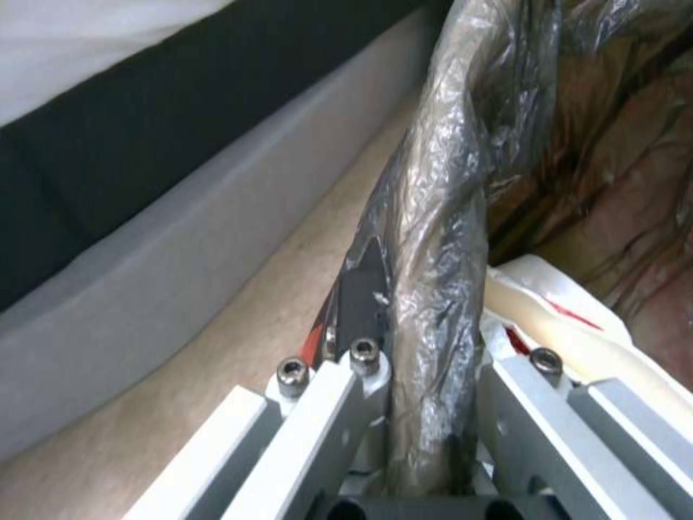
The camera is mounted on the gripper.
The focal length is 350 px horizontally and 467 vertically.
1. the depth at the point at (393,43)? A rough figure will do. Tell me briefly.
Roughly 29 inches.
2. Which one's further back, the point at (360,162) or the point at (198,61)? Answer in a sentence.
The point at (360,162) is further away.
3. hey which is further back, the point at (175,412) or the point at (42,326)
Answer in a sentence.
That's the point at (175,412).
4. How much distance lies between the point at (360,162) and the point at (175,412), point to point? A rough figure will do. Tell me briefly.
Approximately 20 inches.
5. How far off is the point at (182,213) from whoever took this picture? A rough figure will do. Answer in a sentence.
I'd estimate 19 inches.
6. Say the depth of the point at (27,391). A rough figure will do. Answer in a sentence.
It's about 17 inches away.
